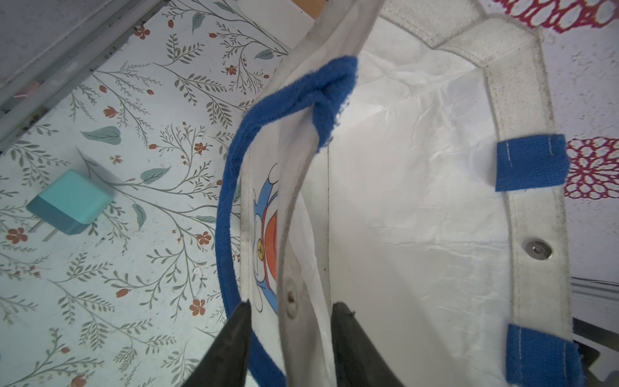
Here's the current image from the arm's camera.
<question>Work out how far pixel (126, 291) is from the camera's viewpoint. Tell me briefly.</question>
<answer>Pixel (126, 291) lies at roughly 23.0 centimetres from the camera.</answer>
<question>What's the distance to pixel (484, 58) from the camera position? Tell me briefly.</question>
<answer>The range from the camera to pixel (484, 58) is 14.5 centimetres.</answer>
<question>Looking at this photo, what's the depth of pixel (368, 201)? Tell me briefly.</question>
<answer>The picture puts pixel (368, 201) at a depth of 28.2 centimetres.</answer>
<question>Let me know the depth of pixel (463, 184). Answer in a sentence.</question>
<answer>From the look of it, pixel (463, 184) is 19.4 centimetres from the camera.</answer>
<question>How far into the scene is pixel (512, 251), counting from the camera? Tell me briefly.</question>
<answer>The camera sees pixel (512, 251) at a depth of 17.2 centimetres.</answer>
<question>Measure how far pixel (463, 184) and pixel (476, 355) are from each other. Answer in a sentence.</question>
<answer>Pixel (476, 355) lies at a distance from pixel (463, 184) of about 13.2 centimetres.</answer>
